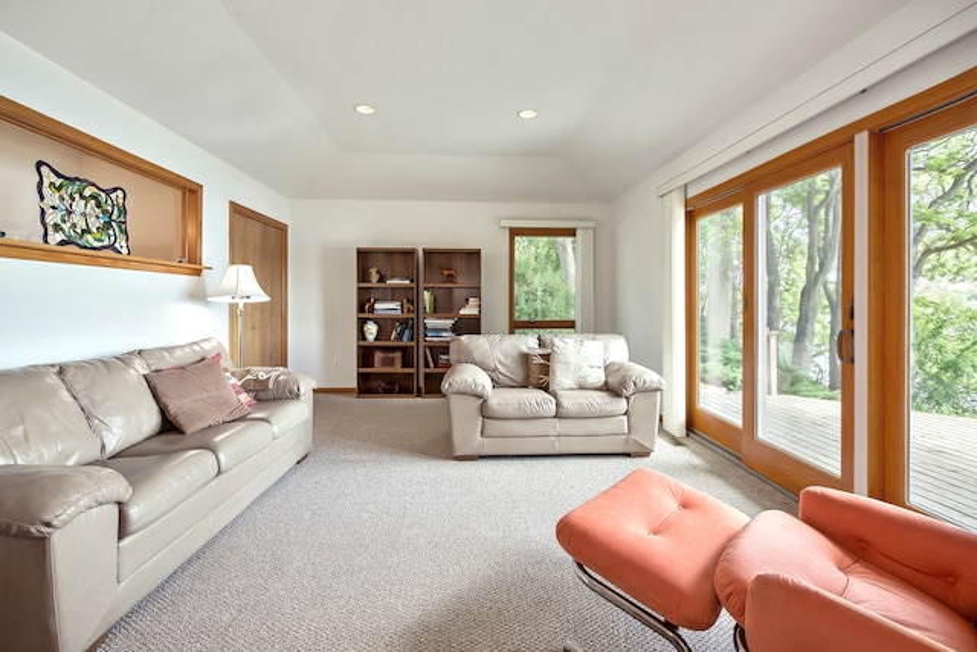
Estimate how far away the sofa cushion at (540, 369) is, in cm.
329.3
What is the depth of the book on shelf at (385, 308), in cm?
484.0
